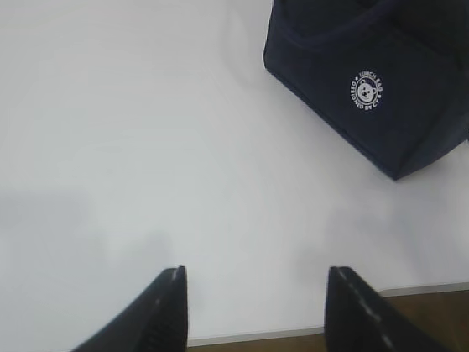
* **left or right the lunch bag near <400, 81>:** right
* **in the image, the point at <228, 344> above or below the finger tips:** below
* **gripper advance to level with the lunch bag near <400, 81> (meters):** 0.22
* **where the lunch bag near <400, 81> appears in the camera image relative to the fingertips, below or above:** above
